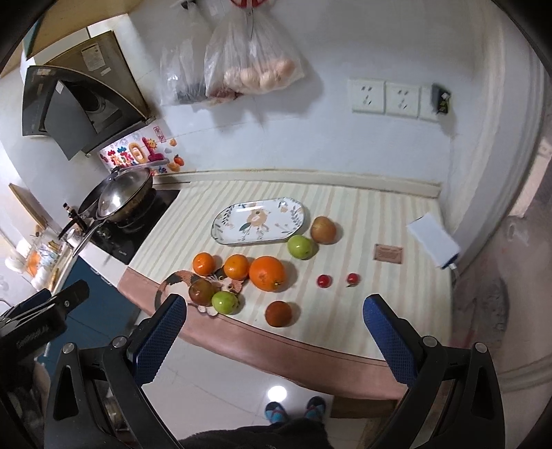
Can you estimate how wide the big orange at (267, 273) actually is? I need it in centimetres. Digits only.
8.2
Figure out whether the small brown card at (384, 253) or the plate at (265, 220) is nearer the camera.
small brown card
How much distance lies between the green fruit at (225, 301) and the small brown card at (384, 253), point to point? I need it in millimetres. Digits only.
390
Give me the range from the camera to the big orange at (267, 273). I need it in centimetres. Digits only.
44.2
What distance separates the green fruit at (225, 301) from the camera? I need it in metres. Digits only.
0.445
